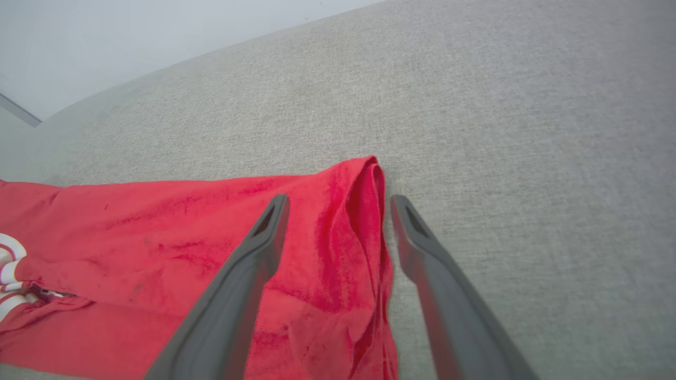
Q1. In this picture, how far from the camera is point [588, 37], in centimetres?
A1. 19.5 centimetres.

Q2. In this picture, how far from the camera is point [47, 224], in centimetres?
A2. 23.6 centimetres.

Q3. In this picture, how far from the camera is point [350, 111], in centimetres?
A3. 21.2 centimetres.

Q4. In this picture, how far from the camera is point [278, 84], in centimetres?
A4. 26.9 centimetres.

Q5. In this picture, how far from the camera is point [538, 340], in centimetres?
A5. 11.1 centimetres.

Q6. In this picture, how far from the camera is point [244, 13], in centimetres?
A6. 51.7 centimetres.

